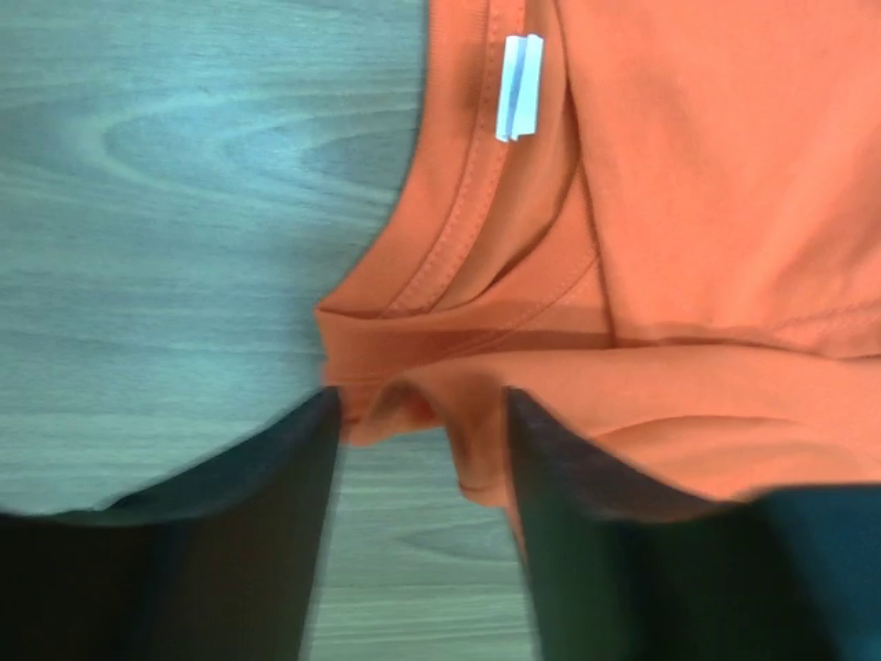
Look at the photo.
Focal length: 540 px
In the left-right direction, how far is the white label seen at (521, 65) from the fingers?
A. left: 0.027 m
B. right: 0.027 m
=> B
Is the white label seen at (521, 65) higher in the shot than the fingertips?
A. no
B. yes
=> B
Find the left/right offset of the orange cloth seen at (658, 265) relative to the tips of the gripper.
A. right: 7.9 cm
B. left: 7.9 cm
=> A
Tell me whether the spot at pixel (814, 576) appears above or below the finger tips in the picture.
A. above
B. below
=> B
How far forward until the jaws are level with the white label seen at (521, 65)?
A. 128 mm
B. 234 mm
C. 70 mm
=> C
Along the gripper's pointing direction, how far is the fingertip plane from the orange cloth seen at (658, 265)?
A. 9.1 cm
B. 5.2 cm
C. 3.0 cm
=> B
